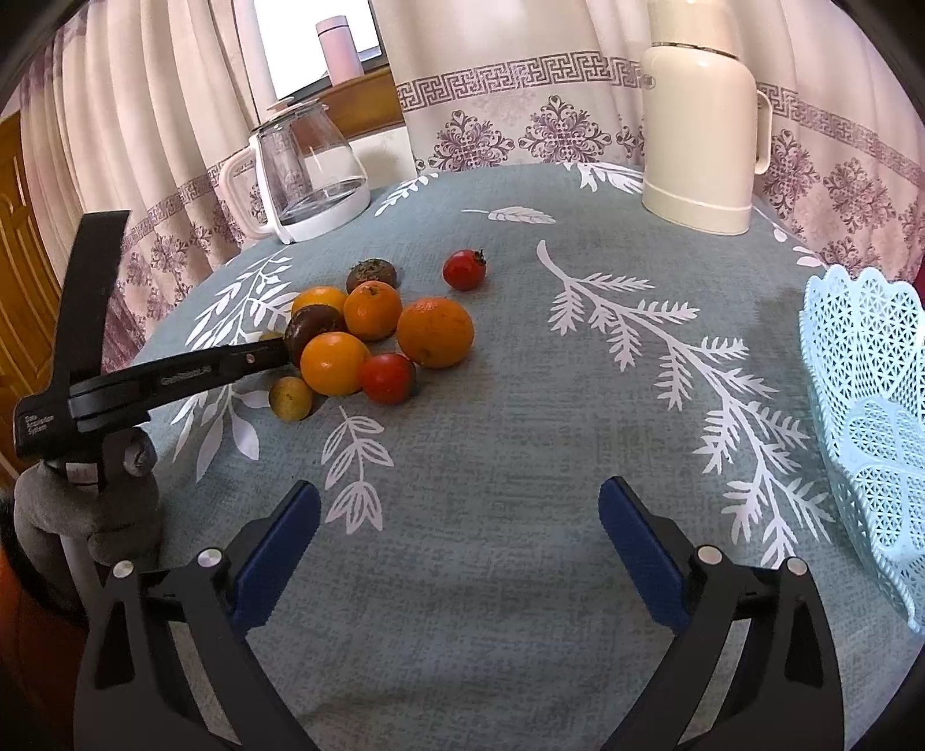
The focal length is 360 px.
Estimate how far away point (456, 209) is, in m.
0.36
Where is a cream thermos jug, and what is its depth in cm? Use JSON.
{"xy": [692, 142], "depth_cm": 21.0}
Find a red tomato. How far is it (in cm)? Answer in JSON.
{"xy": [463, 270], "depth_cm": 23.5}
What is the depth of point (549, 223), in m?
0.29
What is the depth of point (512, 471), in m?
0.14
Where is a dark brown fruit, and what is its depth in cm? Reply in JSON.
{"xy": [310, 322], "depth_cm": 19.9}
